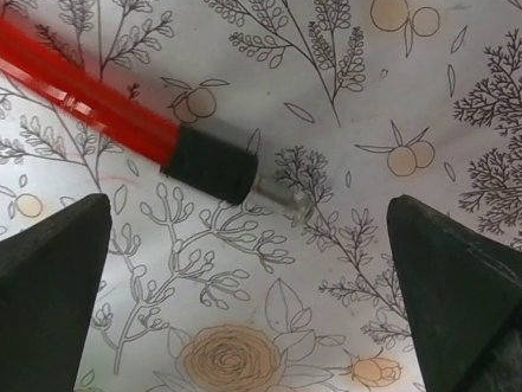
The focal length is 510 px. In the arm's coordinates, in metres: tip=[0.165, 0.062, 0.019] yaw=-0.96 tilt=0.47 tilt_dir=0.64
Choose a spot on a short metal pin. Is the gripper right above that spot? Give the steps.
Short metal pin: pixel (277, 193)
Where the gripper would land: (249, 186)
Error right in the image ≈ 0.010 m
Error up in the image ≈ -0.005 m
Image right, in the arm's axes = (cos(yaw), sin(yaw)) = (cos(-0.96), sin(-0.96)) = (0.574, -0.819)
Image up, in the arm's axes = (-sin(yaw), cos(yaw)) = (0.819, 0.574)
Move = error right × image right + error up × image up = 0.010 × (0.574, -0.819) + (-0.005) × (0.819, 0.574) = (0.002, -0.011) m
Target = tip + move = (0.165, 0.062) + (0.002, -0.011) = (0.167, 0.051) m
Distance to move = √(0.002² + (-0.011)²) = 0.011 m
Lined up (within 0.02 m)? 0.011 < 0.02, so yes
